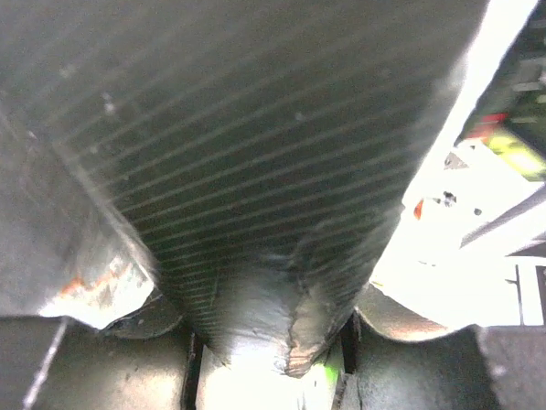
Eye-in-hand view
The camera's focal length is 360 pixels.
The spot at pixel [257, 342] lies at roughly 8.9 cm from the camera.
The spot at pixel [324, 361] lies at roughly 10.1 cm from the camera.
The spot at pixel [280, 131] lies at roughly 4.4 cm from the camera.
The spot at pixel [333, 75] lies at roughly 3.9 cm from the camera.
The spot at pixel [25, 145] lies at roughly 9.1 cm from the camera.
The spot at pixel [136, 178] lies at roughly 5.1 cm from the camera.
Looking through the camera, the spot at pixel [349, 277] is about 6.4 cm away.
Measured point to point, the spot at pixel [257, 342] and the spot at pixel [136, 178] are 5.6 cm apart.
